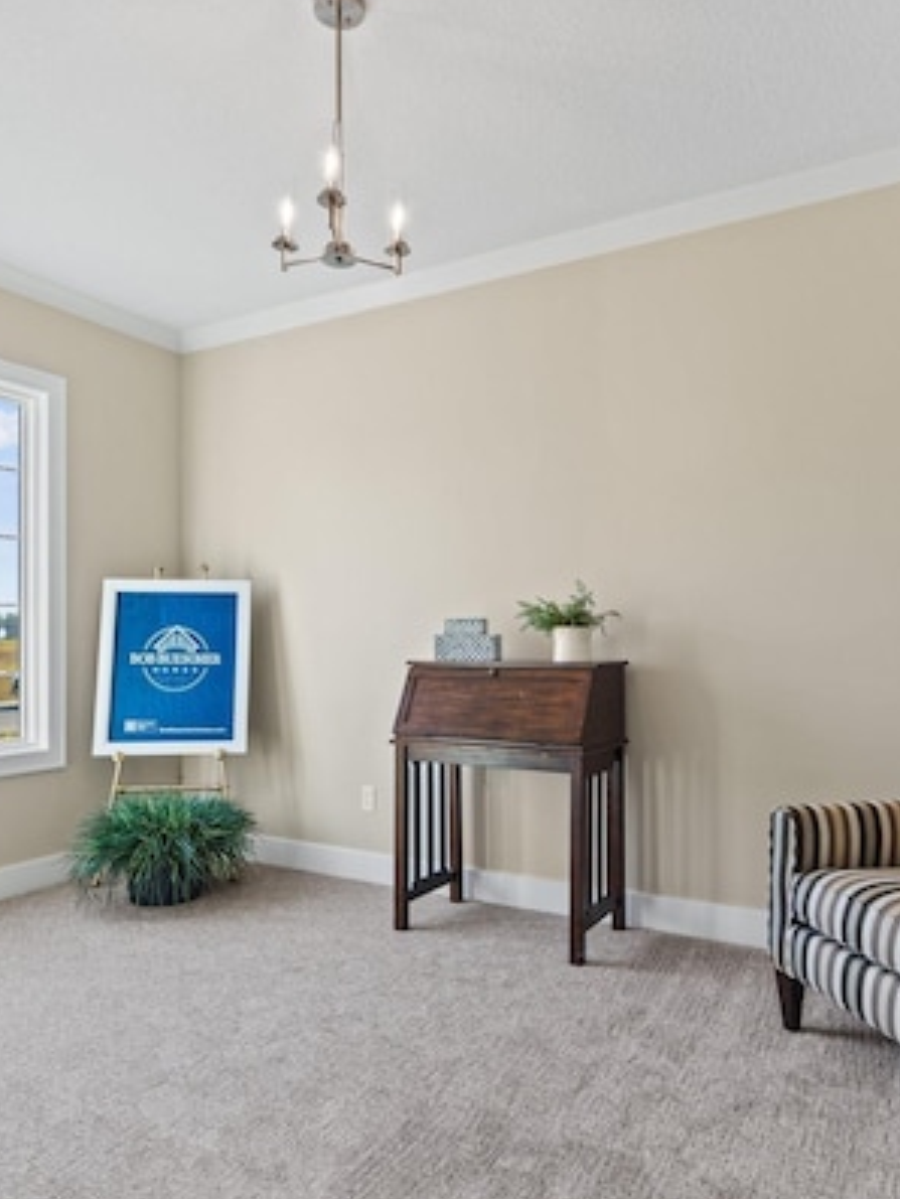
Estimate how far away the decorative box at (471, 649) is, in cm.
373.2
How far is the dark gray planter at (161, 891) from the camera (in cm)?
387.1
